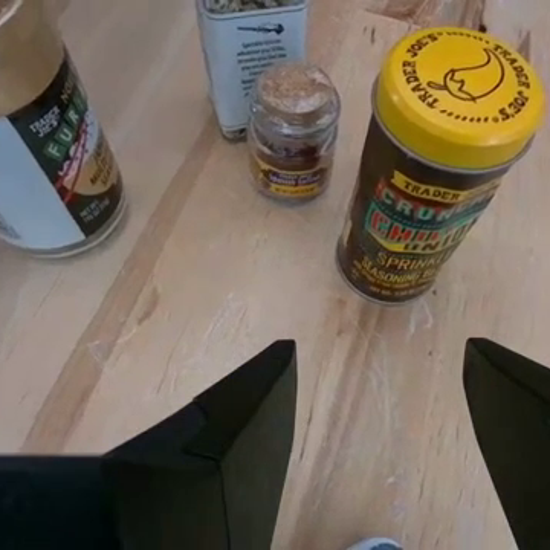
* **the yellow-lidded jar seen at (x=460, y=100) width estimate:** 1.7in
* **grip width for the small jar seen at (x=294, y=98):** 1.5in
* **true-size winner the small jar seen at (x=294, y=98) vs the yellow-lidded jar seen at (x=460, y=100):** the yellow-lidded jar
